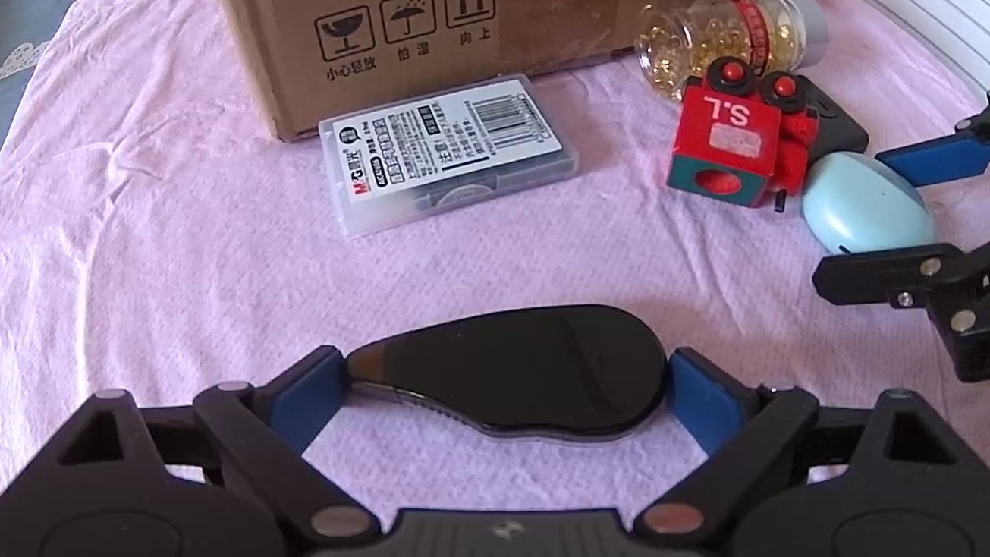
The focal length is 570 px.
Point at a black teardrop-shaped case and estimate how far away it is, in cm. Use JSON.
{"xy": [574, 373], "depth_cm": 13.7}
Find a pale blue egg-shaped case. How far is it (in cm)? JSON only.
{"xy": [856, 206], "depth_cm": 17.6}
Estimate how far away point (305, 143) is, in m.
0.219
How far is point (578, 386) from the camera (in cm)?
13.4
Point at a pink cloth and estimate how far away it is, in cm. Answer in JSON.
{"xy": [153, 247], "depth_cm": 18.6}
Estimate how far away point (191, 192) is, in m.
0.202
